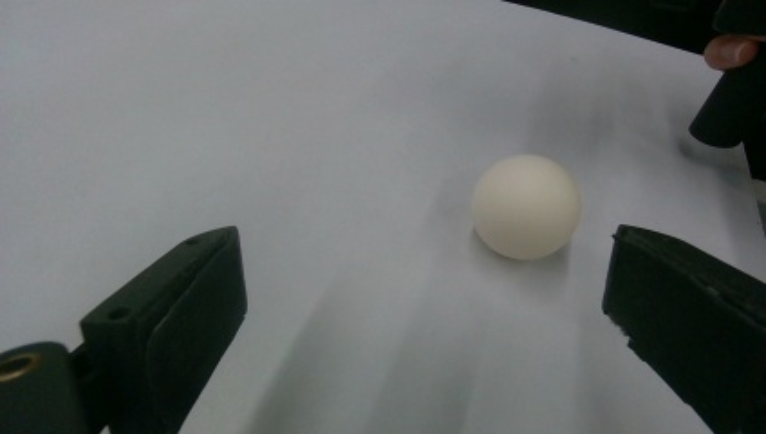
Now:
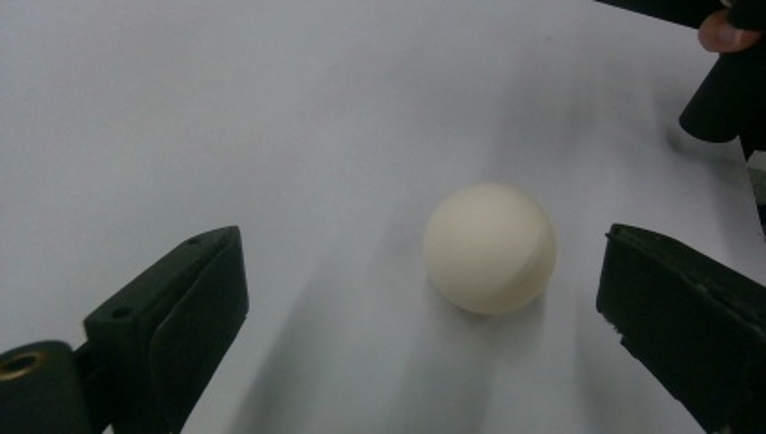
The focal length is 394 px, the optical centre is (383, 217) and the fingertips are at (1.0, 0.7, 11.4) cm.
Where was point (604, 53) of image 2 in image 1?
[622, 73]
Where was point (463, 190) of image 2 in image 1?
[506, 158]
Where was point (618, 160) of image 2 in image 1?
[634, 160]
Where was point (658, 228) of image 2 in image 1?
[666, 229]
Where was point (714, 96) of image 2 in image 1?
[717, 106]
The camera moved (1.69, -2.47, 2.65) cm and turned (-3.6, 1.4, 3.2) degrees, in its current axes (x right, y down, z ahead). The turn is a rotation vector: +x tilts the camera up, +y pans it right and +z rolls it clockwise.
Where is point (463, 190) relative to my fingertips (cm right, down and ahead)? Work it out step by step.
Same point in image 1: (506, 158)
Lens distortion: small
With the camera's turn undone = (506, 158) rotated by (3.6, -1.4, -3.2) degrees = (493, 126)
Disparity in y = 126 - 190 = -64 px
Pixels from centre = 126 - 217 = -91 px
Depth = (focal length · move down - pixels from centre · move ahead) / disparity = (394 · (-2.47) - (-91) · 2.65) / (-64) = (-973.18 - (-241.15)) / (-64) = -732.03 / (-64) = 11.4 cm
Right of the camera = (x - centre x) · depth / focal length = (463 - 383) · 11.4 / 394 = 2.3 cm
Down from the camera = (y - centre y) · depth / focal length = (190 - 217) · 11.4 / 394 = -0.8 cm
Offset = (right, down, depth) - fingertips = (2.3, -0.8, 11.4) - (1.0, 0.7, 11.4) = (1.3, -1.5, 0.0) cm
Between the fingers? maybe
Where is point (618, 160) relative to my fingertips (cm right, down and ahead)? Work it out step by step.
Same point in image 1: (634, 160)
Lens distortion: small
With the camera's turn undone = (634, 160) rotated by (3.6, -1.4, -3.2) degrees = (619, 122)
Disparity in y = 122 - 160 = -38 px
Pixels from centre = 122 - 217 = -95 px
Depth = (focal length · move down - pixels from centre · move ahead) / disparity = (394 · (-2.47) - (-95) · 2.65) / (-38) = (-973.18 - (-251.75)) / (-38) = -721.43 / (-38) = 19.0 cm
Right of the camera ≈ 11.5 cm
Down from the camera ≈ -2.8 cm
Offset = (right, down, depth) - fingertips = (11.5, -2.8, 19.0) - (1.0, 0.7, 11.4) = (10.5, -3.5, 7.6) cm
Between the fingers? no
